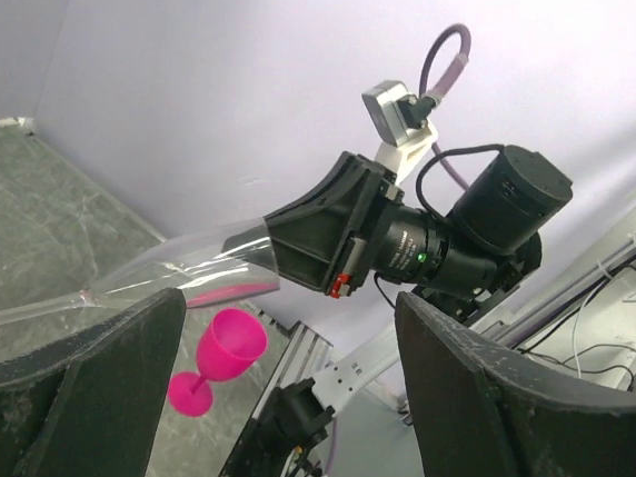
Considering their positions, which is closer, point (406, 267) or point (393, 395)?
point (406, 267)

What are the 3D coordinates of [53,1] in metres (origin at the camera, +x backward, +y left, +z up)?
(-0.754, 0.466, 0.418)

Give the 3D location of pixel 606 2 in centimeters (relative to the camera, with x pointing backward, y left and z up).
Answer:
(-61.0, -39.6, 32.3)

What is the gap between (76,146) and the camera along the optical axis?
90.2 centimetres

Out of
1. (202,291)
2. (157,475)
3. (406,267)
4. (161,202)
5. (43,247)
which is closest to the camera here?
(202,291)

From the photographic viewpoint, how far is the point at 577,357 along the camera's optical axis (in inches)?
30.67

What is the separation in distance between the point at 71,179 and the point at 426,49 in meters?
0.693

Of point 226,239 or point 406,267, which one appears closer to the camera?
point 226,239

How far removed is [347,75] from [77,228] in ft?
1.767

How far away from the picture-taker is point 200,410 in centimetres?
64.5

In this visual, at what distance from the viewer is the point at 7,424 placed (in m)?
0.059

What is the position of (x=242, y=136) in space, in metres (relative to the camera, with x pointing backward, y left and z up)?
(-0.798, 0.138, 0.187)

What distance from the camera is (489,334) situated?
2.706ft

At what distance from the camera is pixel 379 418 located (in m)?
0.868

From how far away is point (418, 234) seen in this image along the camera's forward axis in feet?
1.062

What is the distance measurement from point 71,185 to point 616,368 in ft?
3.439

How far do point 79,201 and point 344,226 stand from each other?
68.6 centimetres

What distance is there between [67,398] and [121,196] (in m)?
0.936

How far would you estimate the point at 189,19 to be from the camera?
0.740m

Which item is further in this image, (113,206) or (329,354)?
(329,354)

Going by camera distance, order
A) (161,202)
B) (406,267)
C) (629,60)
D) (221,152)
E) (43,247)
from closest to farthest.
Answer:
1. (406,267)
2. (629,60)
3. (43,247)
4. (221,152)
5. (161,202)

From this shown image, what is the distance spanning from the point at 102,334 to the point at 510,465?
87 mm

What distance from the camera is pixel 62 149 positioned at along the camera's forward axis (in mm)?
916
